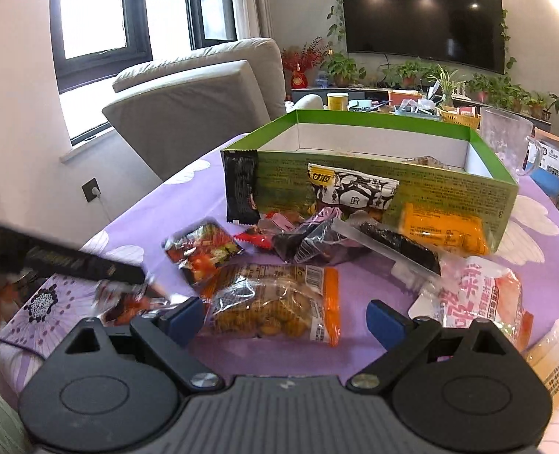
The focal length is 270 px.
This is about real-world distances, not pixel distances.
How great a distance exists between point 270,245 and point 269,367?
0.10 meters

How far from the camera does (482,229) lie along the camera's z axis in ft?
0.54

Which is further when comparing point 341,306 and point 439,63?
point 439,63

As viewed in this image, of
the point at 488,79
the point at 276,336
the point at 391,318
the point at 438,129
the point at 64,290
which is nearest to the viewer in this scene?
the point at 391,318

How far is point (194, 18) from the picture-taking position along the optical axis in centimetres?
149.0

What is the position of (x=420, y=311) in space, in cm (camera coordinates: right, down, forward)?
(8.2, 4.9, 13.9)

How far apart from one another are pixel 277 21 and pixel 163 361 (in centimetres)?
287.1

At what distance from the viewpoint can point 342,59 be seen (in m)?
2.07

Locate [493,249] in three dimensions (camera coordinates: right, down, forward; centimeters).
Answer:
(18.4, 1.8, 18.2)

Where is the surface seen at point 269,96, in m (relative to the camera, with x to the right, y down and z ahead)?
(-0.029, -0.374, 0.722)

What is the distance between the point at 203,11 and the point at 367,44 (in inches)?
57.29

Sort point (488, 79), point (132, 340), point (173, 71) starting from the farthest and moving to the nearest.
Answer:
point (488, 79) > point (173, 71) > point (132, 340)

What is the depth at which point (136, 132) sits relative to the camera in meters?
0.81

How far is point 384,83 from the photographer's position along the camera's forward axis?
2.14 metres

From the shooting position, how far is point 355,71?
213.0cm

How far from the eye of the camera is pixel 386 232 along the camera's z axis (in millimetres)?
161

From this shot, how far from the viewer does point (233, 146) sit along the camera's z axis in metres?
0.27

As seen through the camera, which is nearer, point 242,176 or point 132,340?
point 132,340

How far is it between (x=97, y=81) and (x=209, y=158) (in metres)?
1.17

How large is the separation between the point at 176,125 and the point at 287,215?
666mm

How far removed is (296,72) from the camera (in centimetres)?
227.4

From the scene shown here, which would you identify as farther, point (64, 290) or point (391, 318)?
point (64, 290)

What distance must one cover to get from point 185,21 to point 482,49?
252.7 cm
